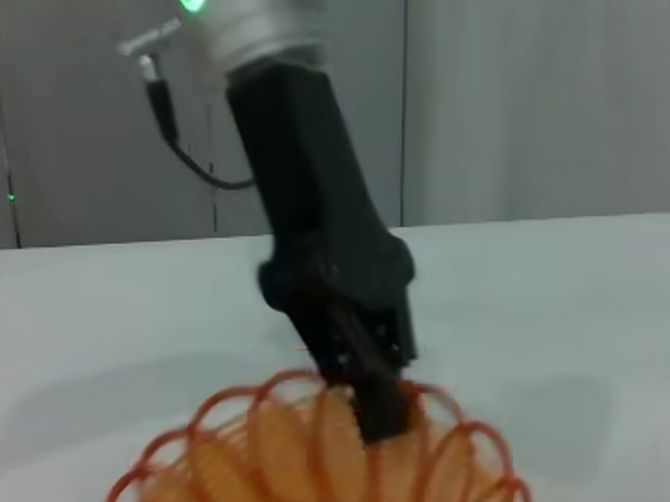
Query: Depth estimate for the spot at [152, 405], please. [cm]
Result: 56.6 cm
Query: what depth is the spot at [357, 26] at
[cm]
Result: 198.6 cm
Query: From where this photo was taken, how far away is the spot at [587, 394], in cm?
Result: 58.9 cm
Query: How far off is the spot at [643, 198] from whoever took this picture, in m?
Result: 1.044 m
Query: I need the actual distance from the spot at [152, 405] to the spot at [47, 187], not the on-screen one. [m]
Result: 1.352 m
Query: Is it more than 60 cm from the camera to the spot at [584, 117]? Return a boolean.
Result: true
